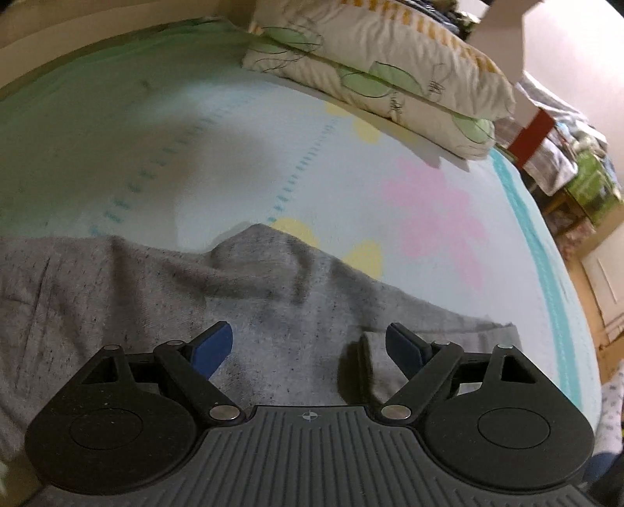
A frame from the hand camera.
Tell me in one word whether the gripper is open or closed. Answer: Open
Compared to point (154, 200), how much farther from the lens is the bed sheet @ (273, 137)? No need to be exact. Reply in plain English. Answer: 0.14 meters more distance.
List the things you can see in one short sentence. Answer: I can see a black gripper, a grey cloth, a patterned bed sheet, two stacked pillows and some clutter in the background.
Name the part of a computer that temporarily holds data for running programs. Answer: RAM (random-access memory)
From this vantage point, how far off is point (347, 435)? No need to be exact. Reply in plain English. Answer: It's about 0.06 meters away.
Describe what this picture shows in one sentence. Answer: A black two-fingered gripper is held over a grey cloth spread on a bed with a patterned sheet and stacked pillows.
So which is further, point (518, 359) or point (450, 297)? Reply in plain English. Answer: Point (450, 297).
